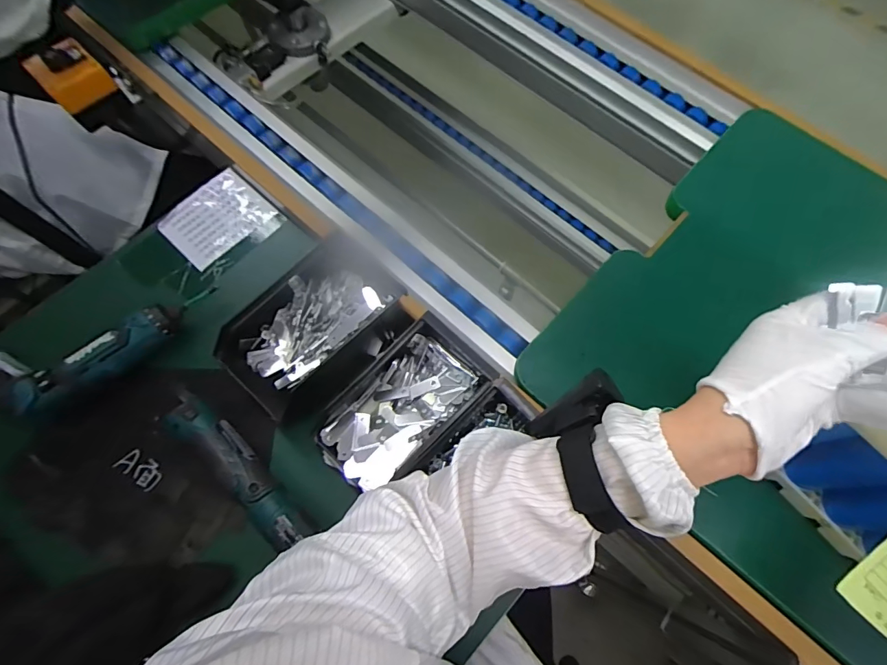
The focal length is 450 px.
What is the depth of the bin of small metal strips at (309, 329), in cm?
48.7
